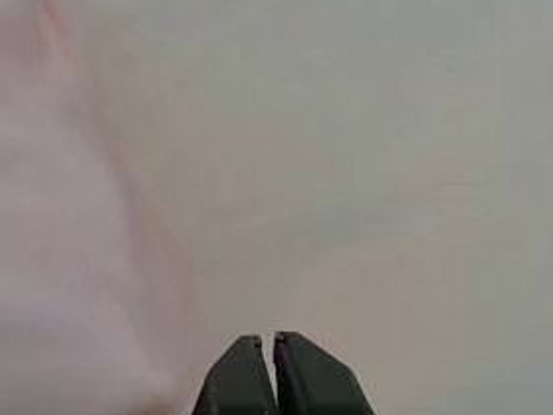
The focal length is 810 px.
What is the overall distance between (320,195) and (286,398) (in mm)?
241

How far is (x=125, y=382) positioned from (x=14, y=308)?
34 mm

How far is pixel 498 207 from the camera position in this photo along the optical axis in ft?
1.060

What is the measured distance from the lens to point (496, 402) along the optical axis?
30.0 centimetres

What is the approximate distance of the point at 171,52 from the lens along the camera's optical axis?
1.169 ft

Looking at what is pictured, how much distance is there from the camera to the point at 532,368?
0.991 ft

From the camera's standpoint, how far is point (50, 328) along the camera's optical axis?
7.65 inches

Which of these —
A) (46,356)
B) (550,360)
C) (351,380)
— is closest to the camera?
(351,380)

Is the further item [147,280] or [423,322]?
[423,322]

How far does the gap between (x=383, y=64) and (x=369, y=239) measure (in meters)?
0.079

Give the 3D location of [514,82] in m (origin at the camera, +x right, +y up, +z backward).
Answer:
(0.096, 0.050, -0.343)

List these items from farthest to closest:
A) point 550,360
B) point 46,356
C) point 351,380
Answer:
1. point 550,360
2. point 46,356
3. point 351,380

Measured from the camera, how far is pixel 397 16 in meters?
0.358

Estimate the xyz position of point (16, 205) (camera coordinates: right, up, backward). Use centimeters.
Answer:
(-6.8, 0.1, -20.4)

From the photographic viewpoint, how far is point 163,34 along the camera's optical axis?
360 mm

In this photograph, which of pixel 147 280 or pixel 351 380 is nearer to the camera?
pixel 351 380

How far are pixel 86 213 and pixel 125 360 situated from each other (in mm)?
43

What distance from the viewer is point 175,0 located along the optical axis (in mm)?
367

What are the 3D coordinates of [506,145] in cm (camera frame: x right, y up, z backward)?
(9.0, 2.4, -33.3)

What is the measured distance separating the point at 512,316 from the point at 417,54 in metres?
0.117

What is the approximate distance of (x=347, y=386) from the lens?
9.1cm

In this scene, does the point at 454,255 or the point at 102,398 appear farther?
the point at 454,255

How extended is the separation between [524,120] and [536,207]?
0.038m
